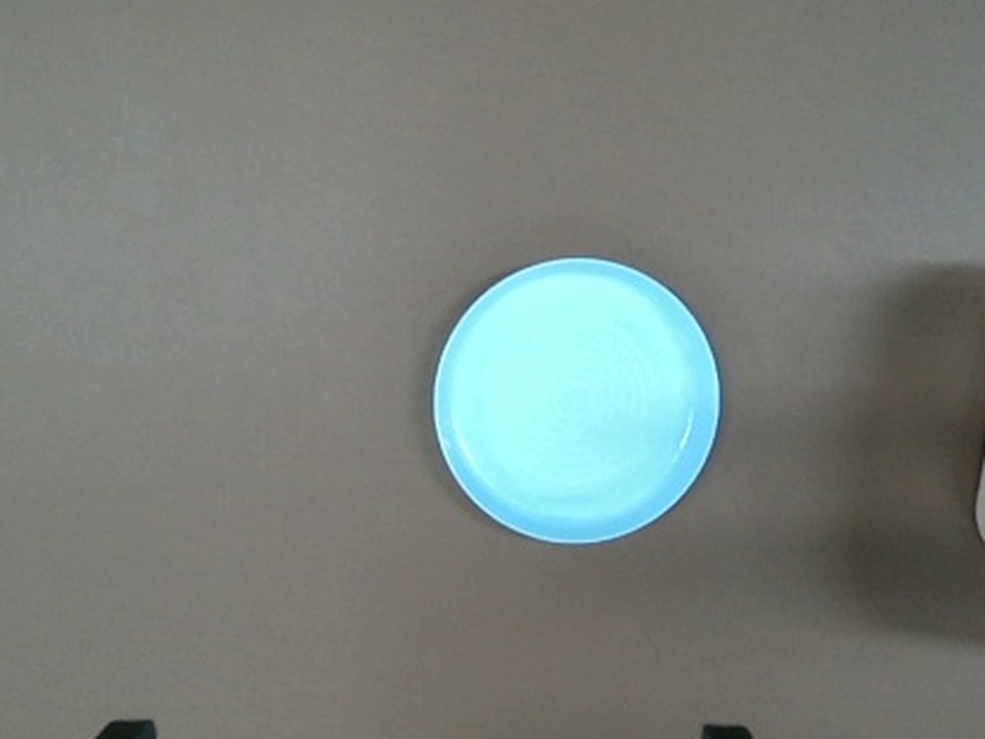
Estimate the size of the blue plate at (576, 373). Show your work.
Actual span ≈ 18.7 cm
Edge pixels: (475, 502), (678, 299)
Apparent span = sqrt((678 - 475)^2 + (502 - 299)^2) = 287 px
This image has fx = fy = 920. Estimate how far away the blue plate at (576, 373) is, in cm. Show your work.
Distance from the camera = focal length * actual span / apparent span = 920 * 18.7 / 287 = 59.9 cm
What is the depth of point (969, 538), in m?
0.633
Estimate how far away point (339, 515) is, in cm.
62.2
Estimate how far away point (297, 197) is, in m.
0.598
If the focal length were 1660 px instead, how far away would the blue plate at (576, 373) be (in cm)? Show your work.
Distance from the camera = focal length * actual span / apparent span = 1660 * 18.7 / 287 = 108.2 cm
